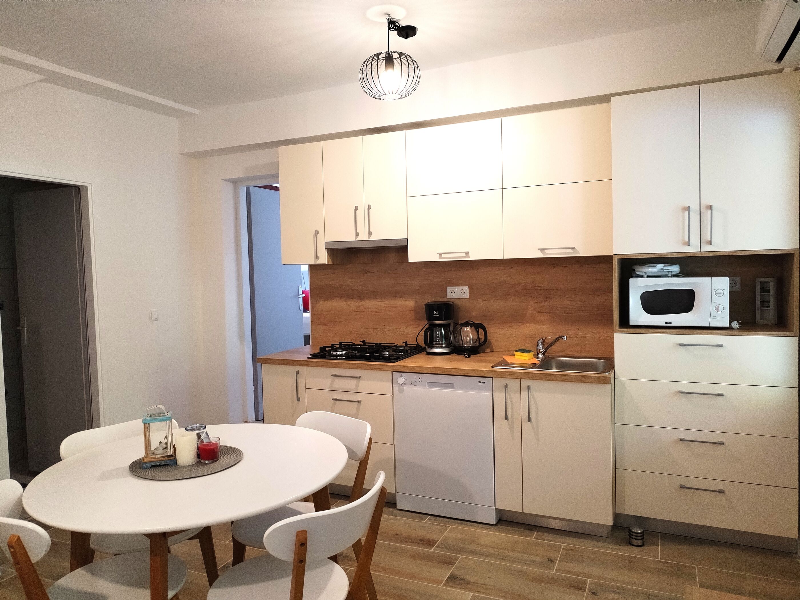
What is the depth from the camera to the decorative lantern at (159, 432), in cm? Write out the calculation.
Edges: (153, 405), (159, 465)
True size parallel to the image plane ~ 20.7 cm
Size in pixels = sqrt((159 - 153)**2 + (465 - 405)**2) = 60 px
Focal length ~ 600 px
Depth = focal length * true size / size in pixels = 600 * 20.7 / 60 = 207.0 cm
